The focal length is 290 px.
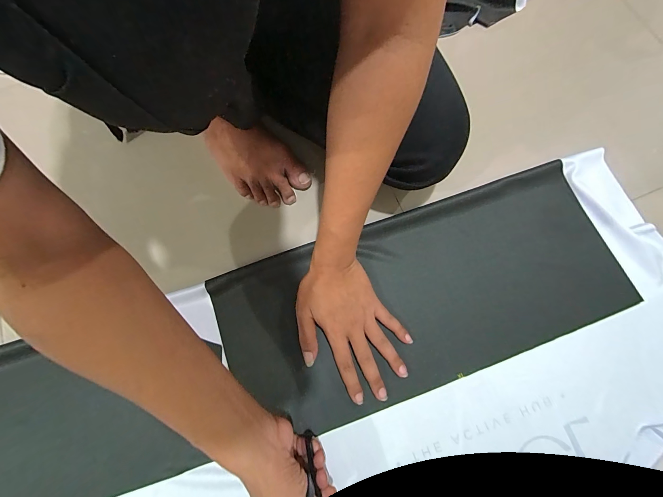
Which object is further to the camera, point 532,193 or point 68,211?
point 532,193

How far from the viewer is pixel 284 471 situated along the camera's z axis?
27.3cm

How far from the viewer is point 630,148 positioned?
0.572m

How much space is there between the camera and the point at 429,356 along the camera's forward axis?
1.289 ft

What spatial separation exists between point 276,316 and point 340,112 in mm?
280

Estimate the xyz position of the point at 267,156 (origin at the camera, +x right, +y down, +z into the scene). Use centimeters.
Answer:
(-9.6, -13.8, 43.5)

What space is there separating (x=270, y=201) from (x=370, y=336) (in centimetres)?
24.8

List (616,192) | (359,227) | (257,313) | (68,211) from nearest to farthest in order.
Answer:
(68,211) < (359,227) < (257,313) < (616,192)

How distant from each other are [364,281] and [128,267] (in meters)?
0.270

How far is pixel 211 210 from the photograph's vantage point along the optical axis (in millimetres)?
453

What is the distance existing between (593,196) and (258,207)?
20.48 inches

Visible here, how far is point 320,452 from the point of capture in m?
0.324

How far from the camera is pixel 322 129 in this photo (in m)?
0.445

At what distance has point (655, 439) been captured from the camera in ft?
1.198

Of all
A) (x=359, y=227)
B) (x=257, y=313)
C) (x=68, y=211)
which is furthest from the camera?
(x=257, y=313)

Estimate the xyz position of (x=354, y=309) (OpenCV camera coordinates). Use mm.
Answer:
(31, 80, 381)

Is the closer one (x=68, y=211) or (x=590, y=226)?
(x=68, y=211)

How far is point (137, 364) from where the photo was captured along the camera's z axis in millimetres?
237

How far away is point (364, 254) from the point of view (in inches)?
16.77

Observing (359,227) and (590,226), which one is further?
(590,226)

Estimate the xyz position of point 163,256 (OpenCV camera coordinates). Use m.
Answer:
(-0.248, 0.012, 0.428)

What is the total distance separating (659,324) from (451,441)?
0.342 meters

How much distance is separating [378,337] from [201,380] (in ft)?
0.714
